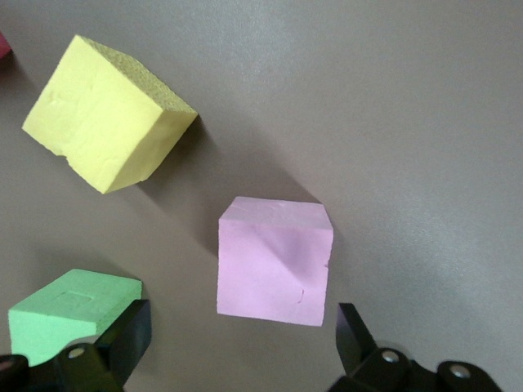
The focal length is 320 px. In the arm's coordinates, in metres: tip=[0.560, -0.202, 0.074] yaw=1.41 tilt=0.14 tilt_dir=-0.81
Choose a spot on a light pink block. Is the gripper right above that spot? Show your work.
Light pink block: pixel (274, 262)
Spot straight below the gripper: (249, 298)
Offset right in the picture: about 0.015 m
Offset up in the picture: about 0.023 m
Picture right, in the arm's axes = (cos(yaw), sin(yaw)) = (cos(1.41), sin(1.41)) = (0.160, 0.987)
Picture up, in the arm's axes = (-sin(yaw), cos(yaw)) = (-0.987, 0.160)
Move = offset right * picture right + offset up * picture up = 0.015 * (0.160, 0.987) + 0.023 * (-0.987, 0.160) = (-0.020, 0.018) m
Target = tip + move = (0.560, -0.202) + (-0.020, 0.018) = (0.540, -0.184) m
Distance to move = sqrt((-0.020)^2 + 0.018^2) = 0.027 m
Lined up (within 0.02 m)? 0.027 >= 0.02, so no
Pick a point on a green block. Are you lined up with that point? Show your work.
Green block: pixel (69, 314)
Spot straight below the gripper: (249, 298)
Offset right in the picture: about -0.120 m
Offset up in the picture: about -0.020 m
Picture right, in the arm's axes = (cos(yaw), sin(yaw)) = (cos(1.41), sin(1.41)) = (0.160, 0.987)
Picture up, in the arm's axes = (-sin(yaw), cos(yaw)) = (-0.987, 0.160)
Move = offset right * picture right + offset up * picture up = -0.120 * (0.160, 0.987) + (-0.020) * (-0.987, 0.160) = (0.001, -0.122) m
Target = tip + move = (0.560, -0.202) + (0.001, -0.122) = (0.561, -0.324) m
Distance to move = sqrt(0.001^2 + (-0.122)^2) = 0.122 m
Lined up (within 0.02 m)? 0.122 >= 0.02, so no
